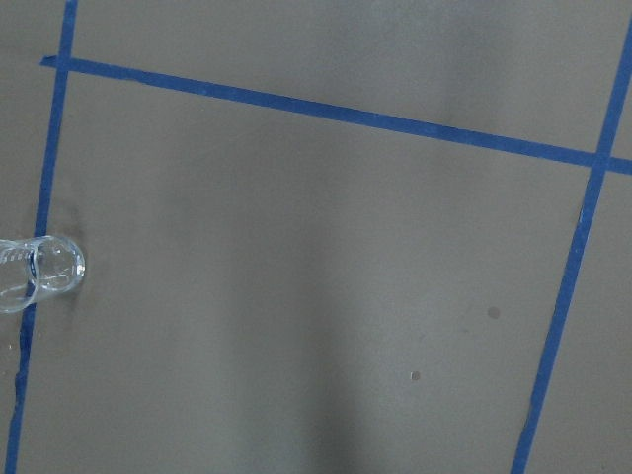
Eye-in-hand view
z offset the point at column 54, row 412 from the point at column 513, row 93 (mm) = 57
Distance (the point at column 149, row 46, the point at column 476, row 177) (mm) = 259
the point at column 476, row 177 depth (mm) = 328
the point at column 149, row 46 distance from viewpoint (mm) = 340
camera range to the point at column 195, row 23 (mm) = 335
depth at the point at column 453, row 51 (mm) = 321
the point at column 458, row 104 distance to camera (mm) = 324
